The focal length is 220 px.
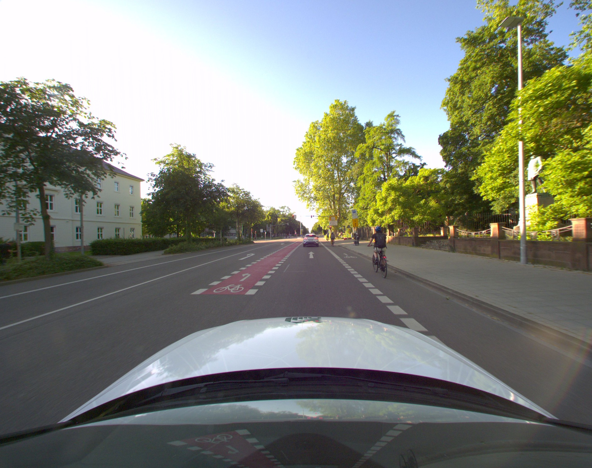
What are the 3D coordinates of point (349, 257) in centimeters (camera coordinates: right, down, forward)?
(299, 147, 1350)

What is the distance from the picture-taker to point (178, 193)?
2178cm

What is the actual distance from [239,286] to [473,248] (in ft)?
36.9

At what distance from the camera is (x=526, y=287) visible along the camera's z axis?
16.8ft

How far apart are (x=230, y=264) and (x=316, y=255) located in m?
5.93

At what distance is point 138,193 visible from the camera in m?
43.6

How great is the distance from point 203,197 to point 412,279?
21.2m

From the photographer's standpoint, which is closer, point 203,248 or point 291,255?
point 291,255

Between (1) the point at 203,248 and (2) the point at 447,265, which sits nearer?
(2) the point at 447,265

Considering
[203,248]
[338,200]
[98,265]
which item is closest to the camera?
[98,265]

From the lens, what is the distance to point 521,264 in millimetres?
7703

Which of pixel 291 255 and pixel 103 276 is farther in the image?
pixel 291 255

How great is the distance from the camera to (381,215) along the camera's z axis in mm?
23550

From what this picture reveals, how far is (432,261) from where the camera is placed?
9.48 meters

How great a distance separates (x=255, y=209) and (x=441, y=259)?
36.0 m

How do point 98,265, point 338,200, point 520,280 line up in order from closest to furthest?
point 520,280, point 98,265, point 338,200

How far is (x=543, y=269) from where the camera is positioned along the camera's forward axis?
673 centimetres

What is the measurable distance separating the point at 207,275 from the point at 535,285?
31.8 ft

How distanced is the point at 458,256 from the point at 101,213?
4768cm

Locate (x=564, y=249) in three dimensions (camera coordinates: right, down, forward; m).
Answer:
(8.32, 0.53, 6.96)

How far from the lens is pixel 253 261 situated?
12146mm

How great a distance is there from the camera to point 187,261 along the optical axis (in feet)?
47.0

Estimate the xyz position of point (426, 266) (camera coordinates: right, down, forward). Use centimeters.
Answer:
(482, 128, 847)
